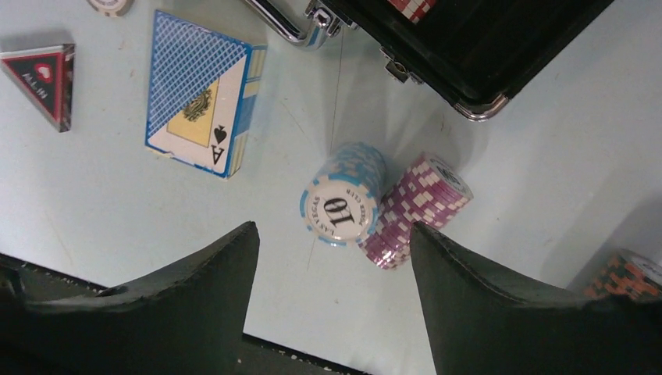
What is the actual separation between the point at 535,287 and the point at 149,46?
0.846 ft

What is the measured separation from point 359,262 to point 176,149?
0.155 metres

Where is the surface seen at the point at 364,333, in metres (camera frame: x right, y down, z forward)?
(0.027, 0.124, 0.286)

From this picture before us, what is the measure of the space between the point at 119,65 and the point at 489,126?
25.4 cm

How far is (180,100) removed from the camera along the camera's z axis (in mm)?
213

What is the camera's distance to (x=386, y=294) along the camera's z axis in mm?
264

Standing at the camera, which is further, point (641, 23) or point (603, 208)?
point (603, 208)

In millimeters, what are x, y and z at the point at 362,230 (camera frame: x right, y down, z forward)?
(14, 22, 170)

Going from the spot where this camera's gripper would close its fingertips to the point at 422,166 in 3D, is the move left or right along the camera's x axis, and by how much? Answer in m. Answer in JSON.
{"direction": "right", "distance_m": 0.050}

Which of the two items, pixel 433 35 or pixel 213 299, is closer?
pixel 213 299

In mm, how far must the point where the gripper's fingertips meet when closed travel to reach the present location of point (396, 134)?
92

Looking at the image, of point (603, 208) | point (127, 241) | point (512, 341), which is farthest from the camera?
point (127, 241)

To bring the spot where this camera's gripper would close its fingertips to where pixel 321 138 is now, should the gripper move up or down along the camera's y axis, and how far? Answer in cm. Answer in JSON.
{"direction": "up", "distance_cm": 5.1}

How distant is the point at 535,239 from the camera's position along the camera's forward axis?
0.220 metres

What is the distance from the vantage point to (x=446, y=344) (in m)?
0.101

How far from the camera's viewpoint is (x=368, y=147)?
21.7cm

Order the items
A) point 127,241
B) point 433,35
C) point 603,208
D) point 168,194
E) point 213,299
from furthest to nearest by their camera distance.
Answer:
point 127,241, point 168,194, point 603,208, point 433,35, point 213,299

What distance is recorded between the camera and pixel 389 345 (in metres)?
0.285

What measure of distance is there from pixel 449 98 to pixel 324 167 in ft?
0.237

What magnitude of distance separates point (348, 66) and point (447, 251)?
0.460 ft

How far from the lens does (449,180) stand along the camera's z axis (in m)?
0.186

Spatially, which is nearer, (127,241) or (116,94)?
(116,94)

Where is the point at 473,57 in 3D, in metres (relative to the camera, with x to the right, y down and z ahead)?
(0.067, -0.063, 0.161)

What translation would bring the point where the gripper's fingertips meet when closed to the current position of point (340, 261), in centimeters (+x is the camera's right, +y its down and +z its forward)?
(0.6, 3.9, 11.2)

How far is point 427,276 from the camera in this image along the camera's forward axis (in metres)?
0.120

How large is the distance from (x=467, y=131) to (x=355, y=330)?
18.7 cm

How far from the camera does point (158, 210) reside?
0.283m
